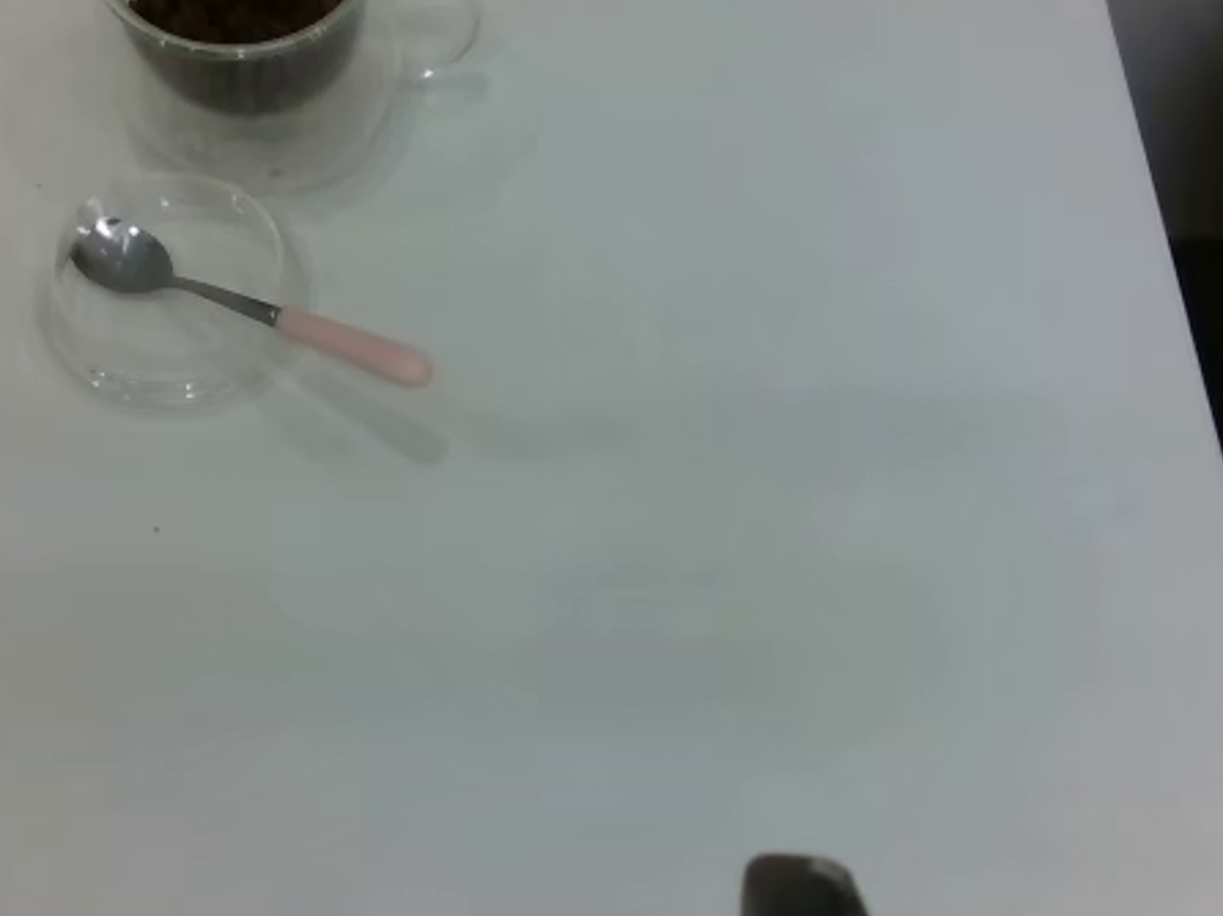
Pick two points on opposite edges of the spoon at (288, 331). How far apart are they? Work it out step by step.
True size ≈ 12.3 cm
Edges: (79, 238), (409, 385)
Size in pixels = √((409 - 79)² + (385 - 238)²) = 361 px
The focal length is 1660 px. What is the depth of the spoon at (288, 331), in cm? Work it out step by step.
Depth = focal length × true size / size in pixels = 1660 × 12.3 / 361 = 56.6 cm
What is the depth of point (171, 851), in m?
0.460
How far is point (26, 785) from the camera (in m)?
0.468
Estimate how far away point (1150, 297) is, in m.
0.558
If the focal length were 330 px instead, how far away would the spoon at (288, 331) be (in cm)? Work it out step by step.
Depth = focal length × true size / size in pixels = 330 × 12.3 / 361 = 11.2 cm
